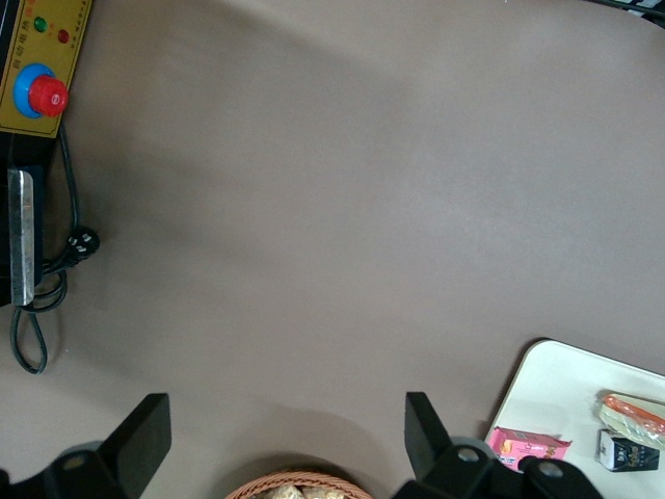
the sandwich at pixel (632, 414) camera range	520 mm
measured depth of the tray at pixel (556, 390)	549 mm
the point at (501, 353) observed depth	544 mm
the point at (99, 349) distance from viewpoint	558 mm
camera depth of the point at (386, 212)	514 mm
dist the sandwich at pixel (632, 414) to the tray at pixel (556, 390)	89 mm
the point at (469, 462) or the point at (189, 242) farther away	the point at (189, 242)
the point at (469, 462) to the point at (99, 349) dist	595 mm
